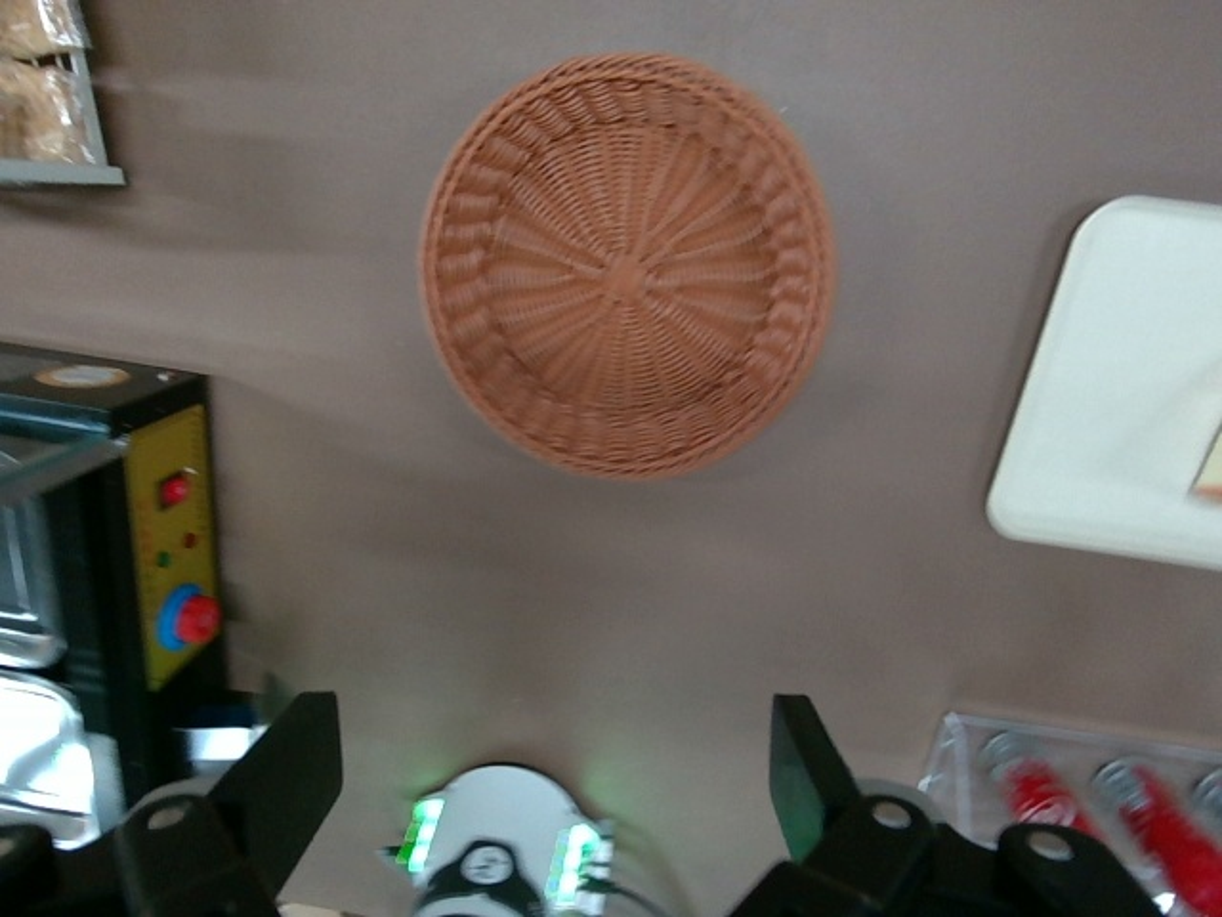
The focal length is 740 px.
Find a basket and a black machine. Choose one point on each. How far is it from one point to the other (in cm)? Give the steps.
Basket: at (629, 262), depth ≈ 55.8 cm
Black machine: at (115, 516), depth ≈ 55.0 cm
Gap in the image plane ≈ 42.9 cm
Depth gap = 55.8 − 55.0 = 0.8 cm
Distance = √(gap in the image plane² + depth gap²) = √(42.9² + 0.8²) = 42.9 cm
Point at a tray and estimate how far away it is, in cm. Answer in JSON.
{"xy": [1127, 383], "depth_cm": 56.5}
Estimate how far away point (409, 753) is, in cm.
75.6
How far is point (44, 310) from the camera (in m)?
0.628
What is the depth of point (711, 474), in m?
0.623
